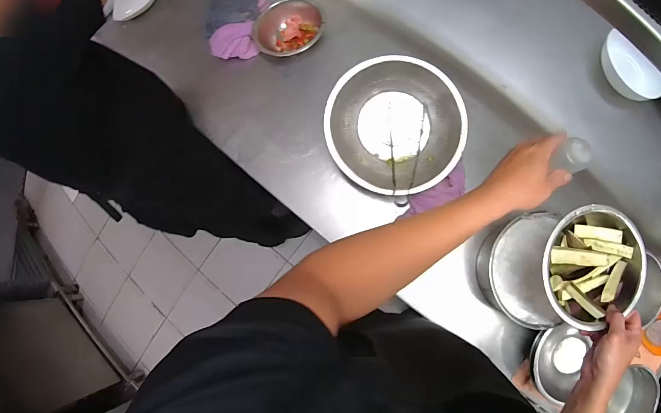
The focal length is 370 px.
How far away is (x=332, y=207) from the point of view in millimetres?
714

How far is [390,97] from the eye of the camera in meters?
0.67

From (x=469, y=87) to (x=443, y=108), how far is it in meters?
0.14

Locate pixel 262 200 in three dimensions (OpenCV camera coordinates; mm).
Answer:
(-188, -17, 1020)

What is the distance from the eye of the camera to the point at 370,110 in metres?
0.68

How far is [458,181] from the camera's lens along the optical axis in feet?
2.19

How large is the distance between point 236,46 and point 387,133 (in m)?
0.41

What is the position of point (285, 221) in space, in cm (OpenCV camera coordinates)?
(-15.2, 5.0, 124.6)

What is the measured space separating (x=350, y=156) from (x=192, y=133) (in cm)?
32.5

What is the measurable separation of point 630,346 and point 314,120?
687 millimetres

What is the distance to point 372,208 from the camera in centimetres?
70.7

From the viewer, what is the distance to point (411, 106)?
0.67 m

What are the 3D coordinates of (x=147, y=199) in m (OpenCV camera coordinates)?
(-0.380, -0.018, 0.706)

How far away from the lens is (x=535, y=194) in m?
0.40

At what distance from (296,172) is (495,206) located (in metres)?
0.42

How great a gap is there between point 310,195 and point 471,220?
37.3 cm

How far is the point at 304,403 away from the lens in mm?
195

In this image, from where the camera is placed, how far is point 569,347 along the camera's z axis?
578 mm
